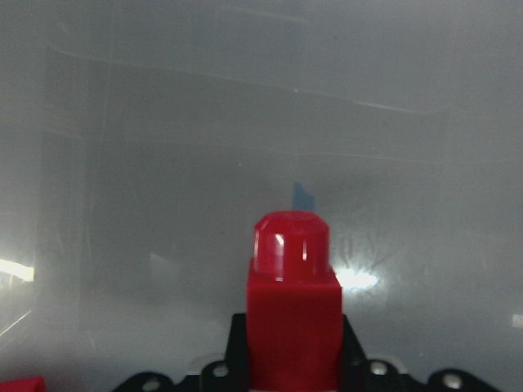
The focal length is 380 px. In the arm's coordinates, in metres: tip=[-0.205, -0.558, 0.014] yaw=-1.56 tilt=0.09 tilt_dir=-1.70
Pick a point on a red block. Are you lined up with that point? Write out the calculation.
Red block: at (293, 303)
Spot straight below the gripper: (292, 333)
Offset right in the picture ≈ -0.004 m
Offset up in the picture ≈ 0.025 m
Picture right, in the arm's axes = (cos(yaw), sin(yaw)) = (cos(-1.56), sin(-1.56)) = (0.011, -1.000)
Picture up, in the arm's axes = (-sin(yaw), cos(yaw)) = (1.000, 0.011)
Move = offset right × picture right + offset up × picture up = -0.004 × (0.011, -1.000) + 0.025 × (1.000, 0.011) = (0.025, 0.004) m
New position = tip + move = (-0.205, -0.558) + (0.025, 0.004) = (-0.180, -0.554) m
Length of the move = √(0.025² + 0.004²) = 0.025 m
Lined up (within 0.02 m)? 0.025 ≥ 0.02, so no
